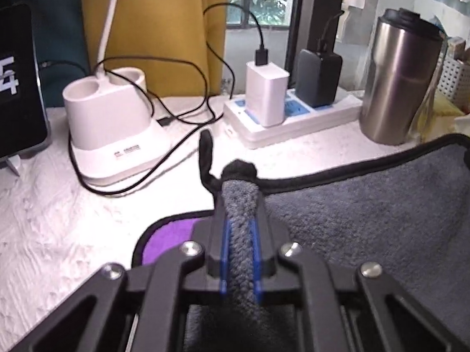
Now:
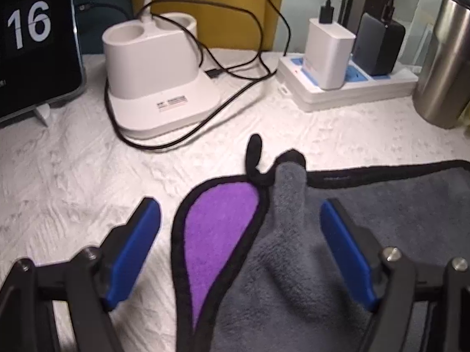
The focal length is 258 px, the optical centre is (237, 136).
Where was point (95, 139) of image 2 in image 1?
[62, 187]
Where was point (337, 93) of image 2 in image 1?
[280, 129]
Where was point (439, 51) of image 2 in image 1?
[377, 73]
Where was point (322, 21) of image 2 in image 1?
[257, 63]
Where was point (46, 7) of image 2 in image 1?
[13, 61]
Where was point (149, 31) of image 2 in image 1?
[103, 87]
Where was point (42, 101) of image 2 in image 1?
[14, 153]
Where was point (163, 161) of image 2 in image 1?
[122, 204]
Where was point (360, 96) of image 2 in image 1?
[303, 128]
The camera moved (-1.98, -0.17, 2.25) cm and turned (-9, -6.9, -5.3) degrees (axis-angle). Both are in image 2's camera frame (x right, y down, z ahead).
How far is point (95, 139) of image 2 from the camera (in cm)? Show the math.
Same point in image 1: (62, 187)
Lens distortion: too large to triangulate
Depth by eye ≈ 19.8 cm
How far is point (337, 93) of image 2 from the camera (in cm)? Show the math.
Same point in image 1: (280, 129)
Lens distortion: too large to triangulate
Depth by eye ≈ 24.1 cm
